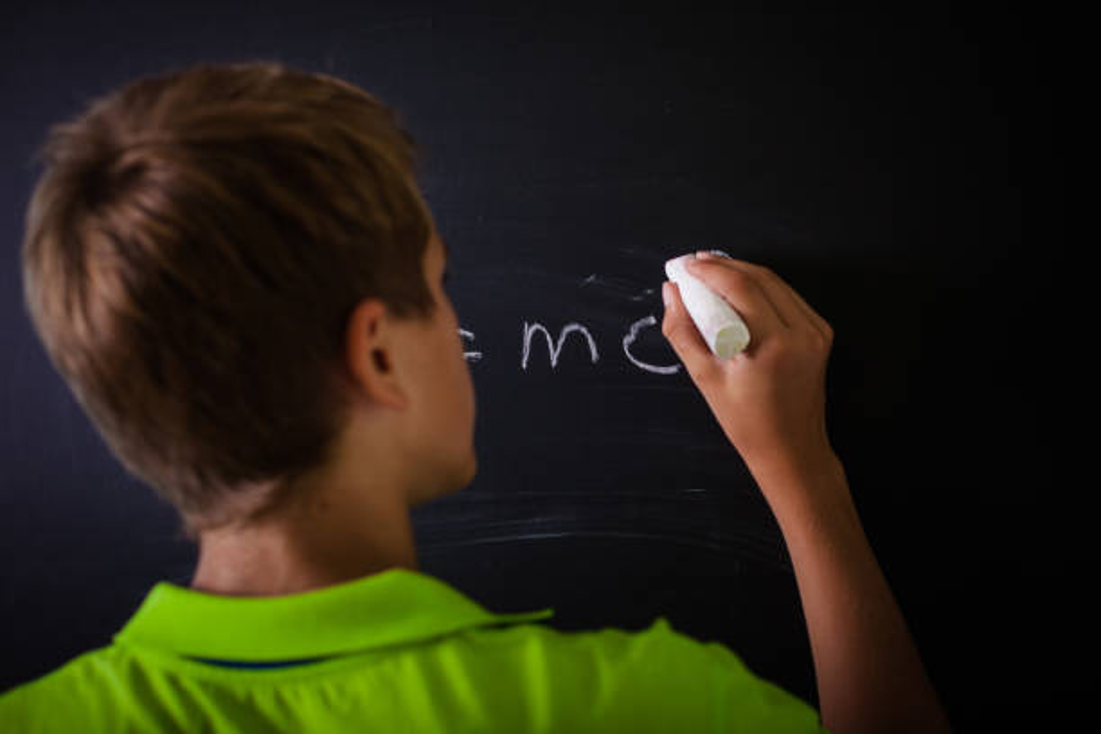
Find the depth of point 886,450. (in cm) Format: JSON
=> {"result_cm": 61.9}
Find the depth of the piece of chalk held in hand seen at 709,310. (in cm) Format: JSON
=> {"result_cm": 56.1}
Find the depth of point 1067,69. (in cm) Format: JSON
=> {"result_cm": 59.4}
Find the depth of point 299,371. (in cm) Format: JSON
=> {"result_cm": 43.3}
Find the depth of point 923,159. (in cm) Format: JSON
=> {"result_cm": 60.7}
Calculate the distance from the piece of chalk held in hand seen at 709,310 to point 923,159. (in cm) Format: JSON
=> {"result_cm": 15.8}
